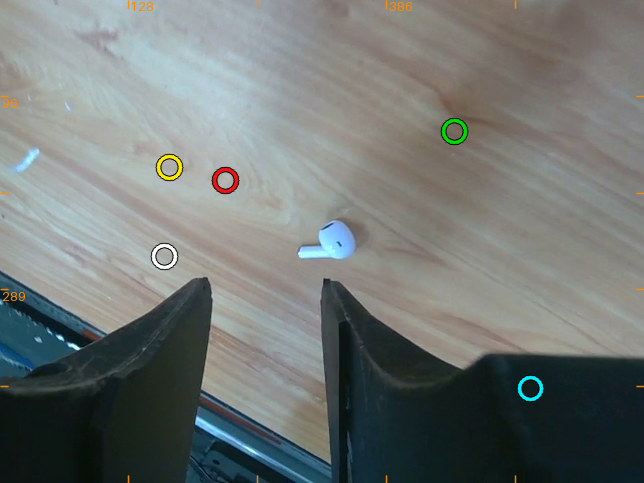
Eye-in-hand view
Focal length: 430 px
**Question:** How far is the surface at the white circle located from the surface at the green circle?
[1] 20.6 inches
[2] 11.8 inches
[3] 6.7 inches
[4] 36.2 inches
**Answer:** 3

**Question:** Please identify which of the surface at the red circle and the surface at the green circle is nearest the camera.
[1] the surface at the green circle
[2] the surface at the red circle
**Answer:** 1

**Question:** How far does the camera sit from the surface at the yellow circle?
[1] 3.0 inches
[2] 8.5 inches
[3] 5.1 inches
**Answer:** 2

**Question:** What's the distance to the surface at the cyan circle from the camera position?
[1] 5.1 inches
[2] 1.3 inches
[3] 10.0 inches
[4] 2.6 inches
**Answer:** 2

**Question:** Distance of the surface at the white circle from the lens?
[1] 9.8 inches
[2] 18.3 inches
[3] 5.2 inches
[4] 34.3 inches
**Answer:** 1

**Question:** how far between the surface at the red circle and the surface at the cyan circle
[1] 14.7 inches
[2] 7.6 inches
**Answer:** 2

